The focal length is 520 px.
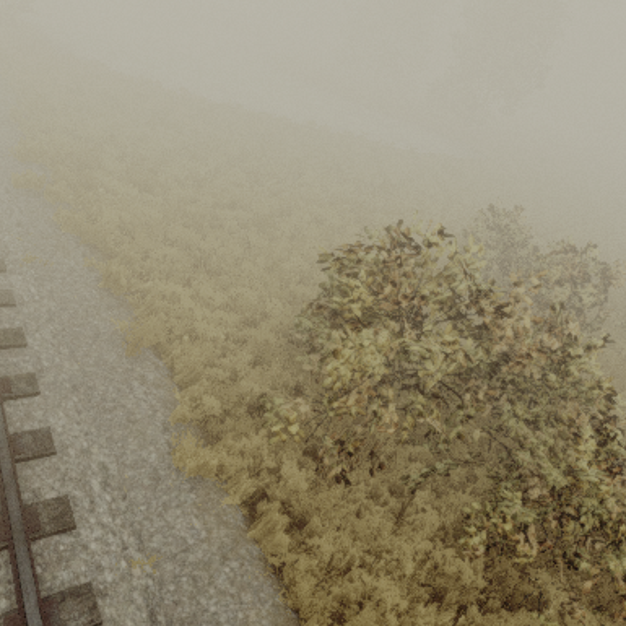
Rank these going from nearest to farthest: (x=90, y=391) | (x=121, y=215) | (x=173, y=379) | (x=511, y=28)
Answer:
(x=90, y=391), (x=173, y=379), (x=121, y=215), (x=511, y=28)

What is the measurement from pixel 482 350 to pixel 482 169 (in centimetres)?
2440

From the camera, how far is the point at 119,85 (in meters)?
22.8

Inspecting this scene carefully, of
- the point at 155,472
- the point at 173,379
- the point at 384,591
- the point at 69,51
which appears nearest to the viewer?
the point at 384,591

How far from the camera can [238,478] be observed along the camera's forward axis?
655 centimetres

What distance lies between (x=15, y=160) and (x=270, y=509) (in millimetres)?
11278

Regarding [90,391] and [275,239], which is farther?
[275,239]

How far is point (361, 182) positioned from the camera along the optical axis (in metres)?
21.0

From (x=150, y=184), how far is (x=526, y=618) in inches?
515

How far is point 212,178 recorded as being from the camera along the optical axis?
16.5m

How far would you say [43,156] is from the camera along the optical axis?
1396 cm

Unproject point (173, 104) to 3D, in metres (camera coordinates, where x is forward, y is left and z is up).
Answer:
(22.88, 5.85, 8.82)

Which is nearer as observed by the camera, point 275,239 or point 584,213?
point 275,239

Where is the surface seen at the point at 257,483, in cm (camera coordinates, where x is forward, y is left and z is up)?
(679, 70, -223)

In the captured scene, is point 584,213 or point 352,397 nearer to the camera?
point 352,397

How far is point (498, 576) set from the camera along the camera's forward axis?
6.19m

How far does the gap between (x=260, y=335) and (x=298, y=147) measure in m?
14.8

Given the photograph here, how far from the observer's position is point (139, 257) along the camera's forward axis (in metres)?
10.9

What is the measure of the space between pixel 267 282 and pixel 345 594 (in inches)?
264

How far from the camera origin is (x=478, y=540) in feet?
20.3

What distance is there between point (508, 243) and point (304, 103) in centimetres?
2645
